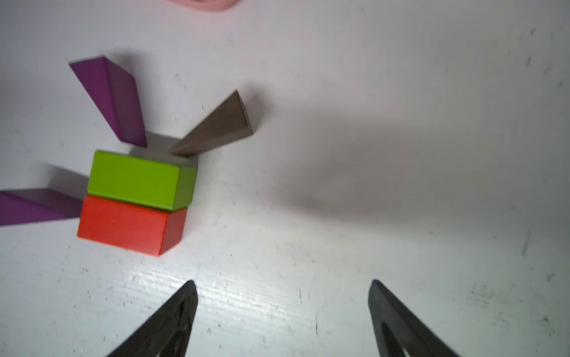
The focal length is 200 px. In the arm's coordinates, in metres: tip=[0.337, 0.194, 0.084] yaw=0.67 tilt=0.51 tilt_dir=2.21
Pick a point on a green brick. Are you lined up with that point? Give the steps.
Green brick: at (127, 179)
Spot straight below the gripper: (283, 245)
Error right in the image ≈ -0.109 m
Error up in the image ≈ 0.051 m
Image right, in the arm's axes = (cos(yaw), sin(yaw)) = (cos(0.67), sin(0.67)) = (0.784, 0.621)
Image up, in the arm's axes = (-sin(yaw), cos(yaw)) = (-0.621, 0.784)
Move = error right × image right + error up × image up = -0.109 × (0.784, 0.621) + 0.051 × (-0.621, 0.784) = (-0.117, -0.028) m
New position = tip + move = (0.337, 0.194) + (-0.117, -0.028) = (0.220, 0.166) m
Length of the move = √((-0.117)² + (-0.028)²) = 0.120 m
Lined up (within 0.02 m)? 0.120 ≥ 0.02, so no
